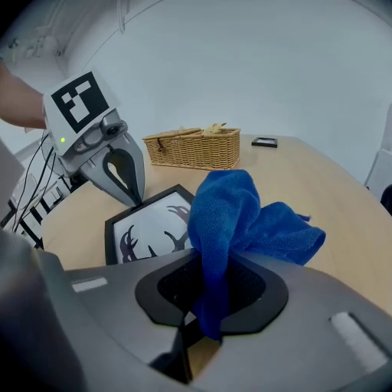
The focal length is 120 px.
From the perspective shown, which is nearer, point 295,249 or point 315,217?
point 295,249

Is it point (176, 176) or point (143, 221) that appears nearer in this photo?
point (143, 221)

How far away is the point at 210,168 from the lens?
285 mm

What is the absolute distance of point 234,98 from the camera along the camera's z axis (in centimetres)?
61.2

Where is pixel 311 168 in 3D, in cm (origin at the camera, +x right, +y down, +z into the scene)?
(30.3, -7.2, 21.0)

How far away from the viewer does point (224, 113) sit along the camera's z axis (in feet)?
2.301

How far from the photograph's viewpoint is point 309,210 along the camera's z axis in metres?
0.120

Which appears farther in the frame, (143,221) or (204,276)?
(143,221)

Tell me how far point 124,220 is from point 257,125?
2.944 feet

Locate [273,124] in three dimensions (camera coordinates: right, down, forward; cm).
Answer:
(51.9, -50.0, 60.6)

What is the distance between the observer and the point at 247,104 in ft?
1.979

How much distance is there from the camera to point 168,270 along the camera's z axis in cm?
6.6

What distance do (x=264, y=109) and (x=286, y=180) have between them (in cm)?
72.2

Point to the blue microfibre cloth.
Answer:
(238, 211)

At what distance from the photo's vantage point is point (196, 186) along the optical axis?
0.764ft

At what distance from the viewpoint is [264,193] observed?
17.6cm

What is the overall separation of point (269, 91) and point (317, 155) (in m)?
0.567

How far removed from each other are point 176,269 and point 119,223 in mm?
155
